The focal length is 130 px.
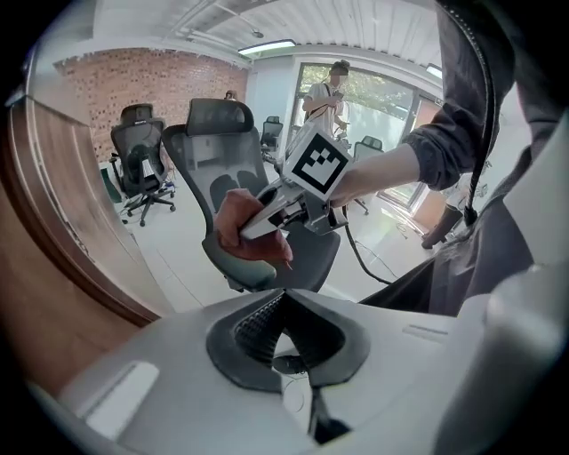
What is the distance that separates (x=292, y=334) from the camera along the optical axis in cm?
9.0

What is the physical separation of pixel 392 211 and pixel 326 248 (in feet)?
8.697

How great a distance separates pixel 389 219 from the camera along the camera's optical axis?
203.5cm

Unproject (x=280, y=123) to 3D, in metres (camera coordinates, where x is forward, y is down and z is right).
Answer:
(2.736, -2.413, -0.098)

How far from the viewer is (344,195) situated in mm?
197

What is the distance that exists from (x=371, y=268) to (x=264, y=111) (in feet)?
13.025

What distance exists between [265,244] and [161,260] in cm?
116.2

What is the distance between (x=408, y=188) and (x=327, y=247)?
11.457ft

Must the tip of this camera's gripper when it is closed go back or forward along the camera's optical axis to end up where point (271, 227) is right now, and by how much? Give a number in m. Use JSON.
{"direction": "forward", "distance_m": 0.083}

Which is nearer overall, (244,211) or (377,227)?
(244,211)

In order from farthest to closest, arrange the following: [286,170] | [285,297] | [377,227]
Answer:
1. [377,227]
2. [286,170]
3. [285,297]

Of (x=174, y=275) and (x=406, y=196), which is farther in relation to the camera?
(x=406, y=196)

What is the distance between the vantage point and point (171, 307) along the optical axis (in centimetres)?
47.2

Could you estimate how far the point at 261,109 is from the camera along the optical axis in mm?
2826

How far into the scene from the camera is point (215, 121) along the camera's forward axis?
46.6cm

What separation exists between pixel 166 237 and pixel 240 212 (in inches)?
52.54

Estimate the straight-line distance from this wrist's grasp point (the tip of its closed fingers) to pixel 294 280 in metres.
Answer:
0.399

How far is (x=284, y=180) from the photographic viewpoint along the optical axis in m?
0.190

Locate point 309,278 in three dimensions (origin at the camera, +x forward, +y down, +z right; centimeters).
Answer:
(49.0, 20.7, 9.6)

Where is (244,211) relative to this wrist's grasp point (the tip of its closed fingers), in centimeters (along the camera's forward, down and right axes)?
(8.6, -7.4, -6.9)

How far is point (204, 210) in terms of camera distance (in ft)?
1.670

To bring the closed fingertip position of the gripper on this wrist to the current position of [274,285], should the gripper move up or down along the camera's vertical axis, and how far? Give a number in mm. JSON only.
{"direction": "down", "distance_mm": 160}

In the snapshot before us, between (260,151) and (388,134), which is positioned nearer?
(260,151)

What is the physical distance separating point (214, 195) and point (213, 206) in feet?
0.170

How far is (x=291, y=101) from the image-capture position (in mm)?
2548

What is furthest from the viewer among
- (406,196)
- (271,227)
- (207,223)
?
(406,196)

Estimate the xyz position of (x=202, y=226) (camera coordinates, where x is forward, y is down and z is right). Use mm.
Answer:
(1233, 14, -830)
